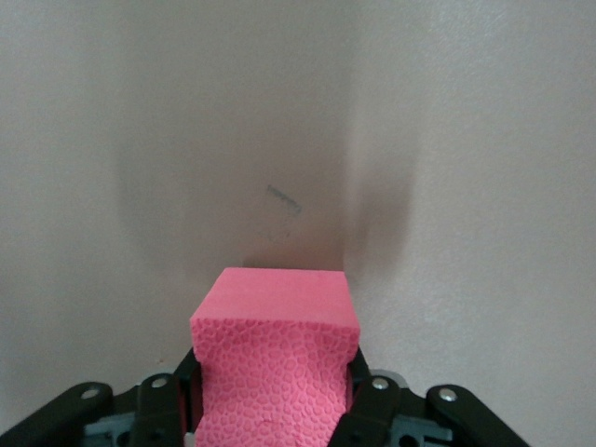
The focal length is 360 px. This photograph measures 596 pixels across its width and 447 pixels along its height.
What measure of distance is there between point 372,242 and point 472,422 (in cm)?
9.2

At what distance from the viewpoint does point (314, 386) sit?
0.414 ft

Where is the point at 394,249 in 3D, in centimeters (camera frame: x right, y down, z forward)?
(4.5, 1.0, 17.3)

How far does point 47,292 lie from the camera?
206 millimetres

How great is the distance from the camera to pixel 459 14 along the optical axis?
150mm

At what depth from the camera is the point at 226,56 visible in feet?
0.55

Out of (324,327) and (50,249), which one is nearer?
(324,327)

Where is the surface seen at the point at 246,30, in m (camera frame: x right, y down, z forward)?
(-0.025, -0.089, 0.163)

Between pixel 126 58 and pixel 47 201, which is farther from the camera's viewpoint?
pixel 47 201

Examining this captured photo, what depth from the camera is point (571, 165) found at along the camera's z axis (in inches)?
6.12

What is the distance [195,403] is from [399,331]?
0.10 m

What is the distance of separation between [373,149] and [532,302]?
10.4cm

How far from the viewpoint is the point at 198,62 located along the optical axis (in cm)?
16.8

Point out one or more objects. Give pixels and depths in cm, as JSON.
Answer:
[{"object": "red block", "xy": [276, 353], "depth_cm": 12.5}]

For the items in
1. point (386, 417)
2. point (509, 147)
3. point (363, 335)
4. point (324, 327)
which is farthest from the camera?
point (363, 335)

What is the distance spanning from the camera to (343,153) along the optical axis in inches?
6.60

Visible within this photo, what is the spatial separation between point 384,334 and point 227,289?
8.5cm

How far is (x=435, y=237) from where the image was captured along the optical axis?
6.68 inches
